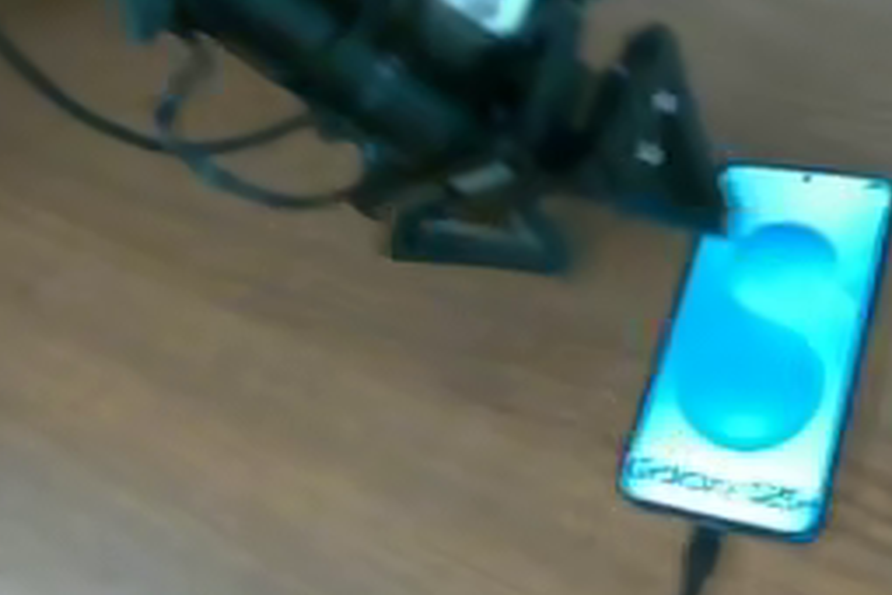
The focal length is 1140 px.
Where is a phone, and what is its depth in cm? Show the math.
Pixel: (750, 393)
Edge pixels: (670, 321), (857, 365)
Size in the image = √((857 - 670)² + (365 - 321)²) = 192 px
Physical size ≈ 7.5 cm
Distance = focal length × physical size / size in the image = 1140 × 7.5 / 192 = 44.5 cm
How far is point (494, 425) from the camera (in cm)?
46.4
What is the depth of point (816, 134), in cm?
50.2
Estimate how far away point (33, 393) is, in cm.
53.5
